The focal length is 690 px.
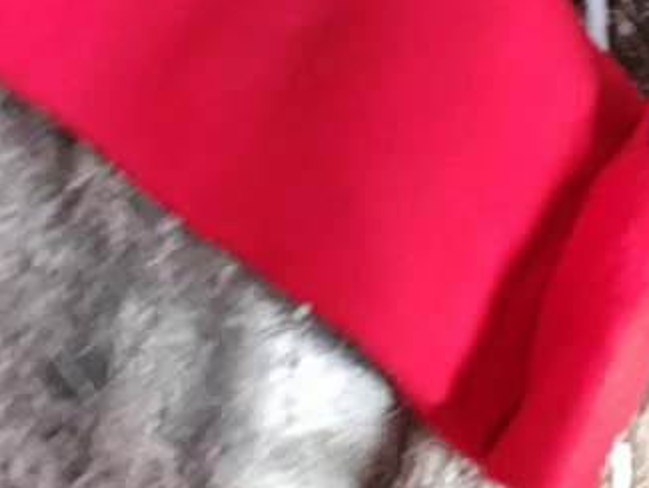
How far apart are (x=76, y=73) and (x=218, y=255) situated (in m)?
0.032

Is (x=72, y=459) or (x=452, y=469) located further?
(x=452, y=469)

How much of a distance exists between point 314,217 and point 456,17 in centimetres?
3.9

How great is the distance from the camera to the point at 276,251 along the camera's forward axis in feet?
0.317

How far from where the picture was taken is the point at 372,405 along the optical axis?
107 millimetres

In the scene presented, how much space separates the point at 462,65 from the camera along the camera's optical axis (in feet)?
0.338

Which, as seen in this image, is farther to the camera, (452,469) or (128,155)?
(452,469)

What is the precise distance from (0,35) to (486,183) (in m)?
0.075

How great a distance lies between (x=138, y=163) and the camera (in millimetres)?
90

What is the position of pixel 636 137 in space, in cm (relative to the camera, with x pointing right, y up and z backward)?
(5.7, 1.9, -11.6)

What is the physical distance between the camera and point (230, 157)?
9.4 centimetres

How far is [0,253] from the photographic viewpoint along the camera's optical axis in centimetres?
8.5

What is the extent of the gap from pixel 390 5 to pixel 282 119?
25mm

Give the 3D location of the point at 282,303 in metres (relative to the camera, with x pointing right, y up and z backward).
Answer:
(-0.006, -0.009, -0.101)

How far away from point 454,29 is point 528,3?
17 mm

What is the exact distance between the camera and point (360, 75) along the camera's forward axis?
98 mm

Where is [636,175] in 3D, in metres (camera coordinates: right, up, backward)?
(0.053, 0.011, -0.108)

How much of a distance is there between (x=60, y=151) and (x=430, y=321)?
5.9 centimetres

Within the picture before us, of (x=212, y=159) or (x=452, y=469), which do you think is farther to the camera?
(x=452, y=469)

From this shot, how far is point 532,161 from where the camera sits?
10.9cm

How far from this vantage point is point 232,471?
98mm
